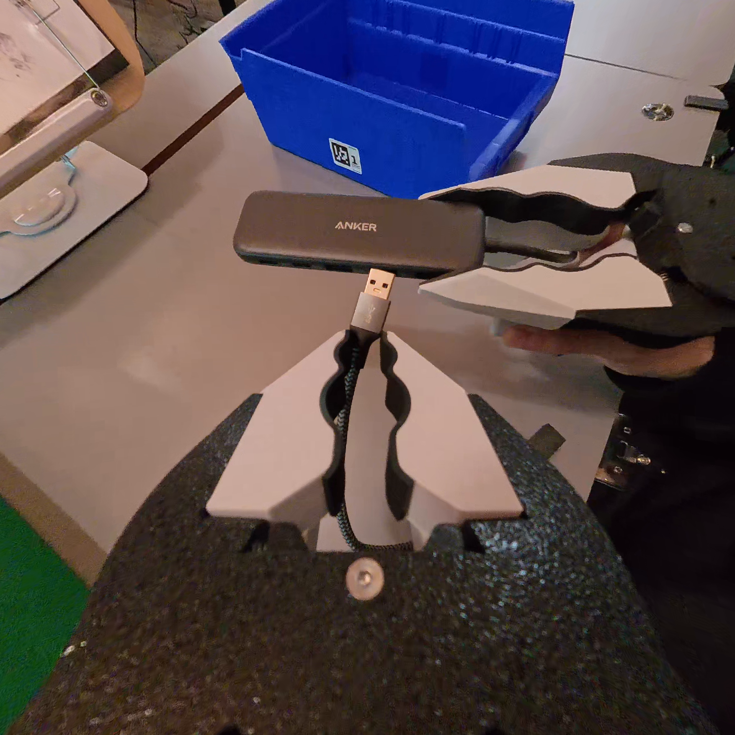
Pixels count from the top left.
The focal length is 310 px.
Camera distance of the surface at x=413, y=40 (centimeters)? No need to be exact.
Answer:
38 cm
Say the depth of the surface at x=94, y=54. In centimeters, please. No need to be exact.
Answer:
28 cm
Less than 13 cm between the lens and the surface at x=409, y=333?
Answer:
No
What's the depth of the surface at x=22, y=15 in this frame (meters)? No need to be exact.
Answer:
0.25 m
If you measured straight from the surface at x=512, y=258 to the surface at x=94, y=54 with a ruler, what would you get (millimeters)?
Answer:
413 mm
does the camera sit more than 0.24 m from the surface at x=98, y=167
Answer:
Yes
